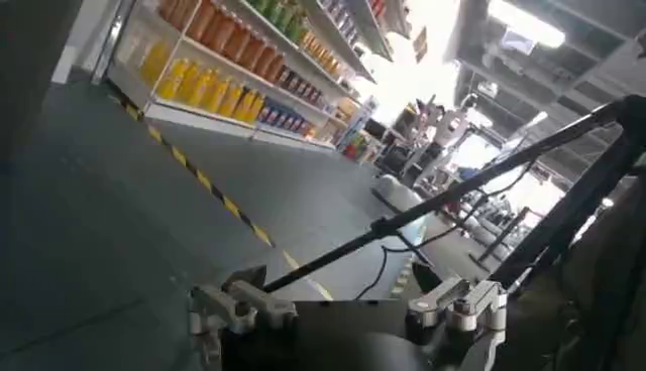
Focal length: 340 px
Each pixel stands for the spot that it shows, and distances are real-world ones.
Operator: Please determine how far apart point <212, 171> and point <111, 138> are.
Robot: ~45 cm
Operator: Is point <137, 103> more distant from the camera than 70 cm? (Y/N)
Robot: Y
Operator: What's the distance from my viewpoint to point <111, 138>?
Robot: ~131 cm
Operator: What's the camera's distance to point <135, 35>?
Robot: ~159 cm
Operator: Which object has the greater depth, point <74, 121> or point <158, 288>?
Robot: point <74, 121>
Operator: I want to know how far point <158, 288> is from point <137, 103>.
Robot: ~118 cm
Operator: Point <140, 248> — depth?
Robot: ~89 cm
